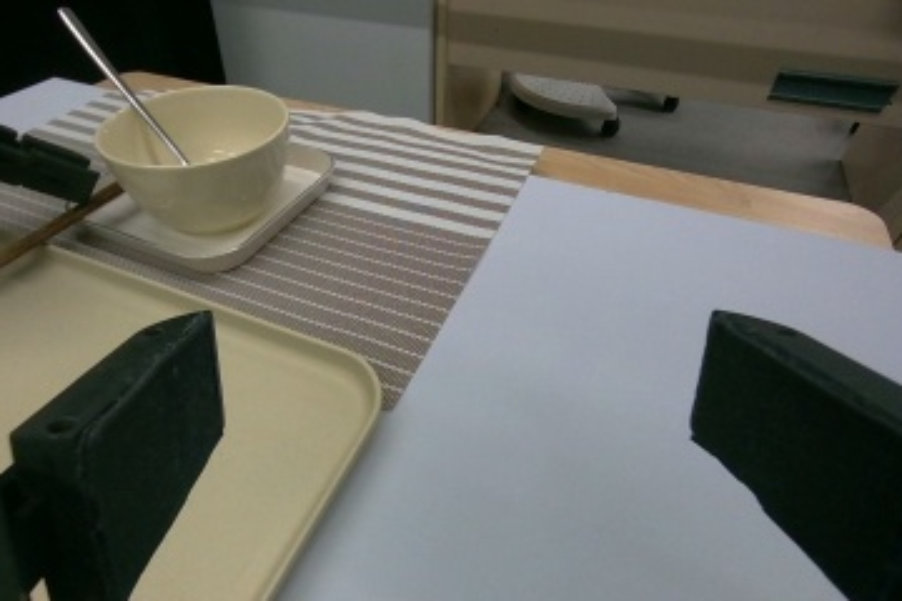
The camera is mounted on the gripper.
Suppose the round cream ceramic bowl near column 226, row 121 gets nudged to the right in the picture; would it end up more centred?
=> Yes
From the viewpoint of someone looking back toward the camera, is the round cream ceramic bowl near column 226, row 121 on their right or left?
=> Right
